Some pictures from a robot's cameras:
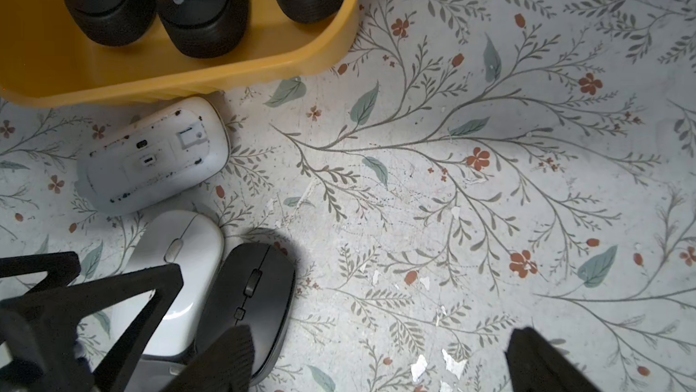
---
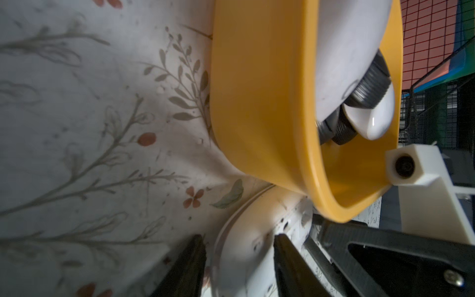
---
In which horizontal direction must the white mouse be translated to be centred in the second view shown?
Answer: left
